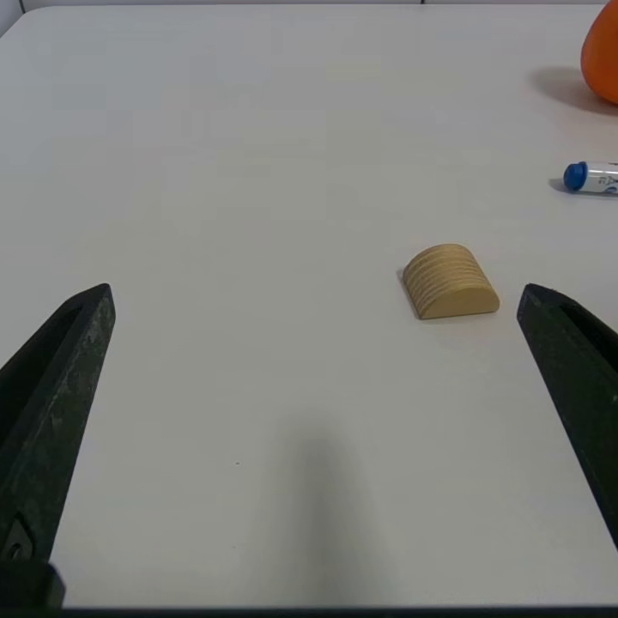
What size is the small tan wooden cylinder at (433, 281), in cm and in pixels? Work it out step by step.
Actual span ≈ 3.4 cm
Endpoints: (405, 285), (484, 276)
Span in pixels = √((484 - 405)² + (285 - 276)²) = 80 px
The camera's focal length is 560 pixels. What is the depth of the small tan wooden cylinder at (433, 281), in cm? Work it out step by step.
Distance = focal length · actual span / span in pixels = 560 · 3.4 / 80 = 23.8 cm
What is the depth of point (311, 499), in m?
0.19
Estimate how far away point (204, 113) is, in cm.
38.6
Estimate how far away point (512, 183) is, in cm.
31.9
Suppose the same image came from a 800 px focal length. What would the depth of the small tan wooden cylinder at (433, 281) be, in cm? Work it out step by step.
Distance = focal length · actual span / span in pixels = 800 · 3.4 / 80 = 34.0 cm
